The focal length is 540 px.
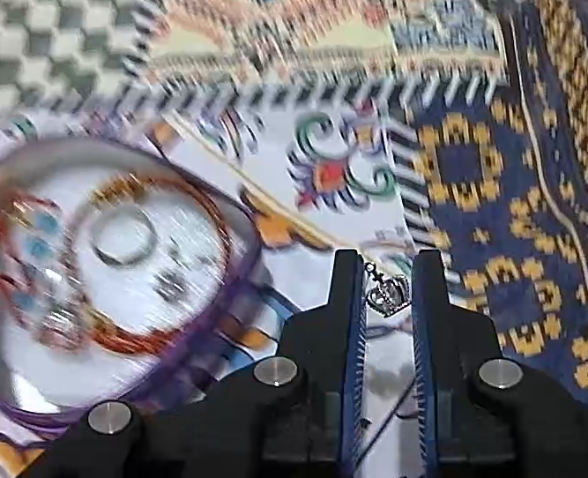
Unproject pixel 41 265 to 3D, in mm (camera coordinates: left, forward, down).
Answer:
(84, 166, 12)

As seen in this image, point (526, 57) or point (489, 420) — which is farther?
point (526, 57)

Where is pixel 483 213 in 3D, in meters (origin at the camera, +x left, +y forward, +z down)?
(-0.079, 0.219, -0.009)

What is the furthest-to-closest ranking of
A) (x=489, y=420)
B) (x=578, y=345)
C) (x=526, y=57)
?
(x=526, y=57) > (x=578, y=345) > (x=489, y=420)

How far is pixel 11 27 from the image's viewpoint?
0.748 feet

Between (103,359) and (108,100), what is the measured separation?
0.12m

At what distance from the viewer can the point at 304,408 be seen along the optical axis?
82 millimetres

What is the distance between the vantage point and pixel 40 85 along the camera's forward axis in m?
0.23

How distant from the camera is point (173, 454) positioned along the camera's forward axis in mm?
75

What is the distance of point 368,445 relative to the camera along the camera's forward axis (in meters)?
0.16

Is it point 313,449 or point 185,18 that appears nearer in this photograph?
point 313,449

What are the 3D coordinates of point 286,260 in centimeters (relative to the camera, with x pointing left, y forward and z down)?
(0.3, 19.9, 0.8)

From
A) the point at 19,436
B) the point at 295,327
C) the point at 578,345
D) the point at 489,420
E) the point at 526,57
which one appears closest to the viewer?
the point at 489,420

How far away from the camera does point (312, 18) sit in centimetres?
23.6

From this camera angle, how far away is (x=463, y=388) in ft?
0.26

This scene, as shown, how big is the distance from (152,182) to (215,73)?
0.07 meters

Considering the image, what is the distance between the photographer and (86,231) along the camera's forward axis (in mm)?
174

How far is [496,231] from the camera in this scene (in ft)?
0.70

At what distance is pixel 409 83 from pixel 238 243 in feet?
0.37

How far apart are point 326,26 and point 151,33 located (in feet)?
0.28

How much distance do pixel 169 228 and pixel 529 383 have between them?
0.418 feet

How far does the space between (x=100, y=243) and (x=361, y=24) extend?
15.3 cm

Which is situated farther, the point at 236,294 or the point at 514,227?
the point at 514,227
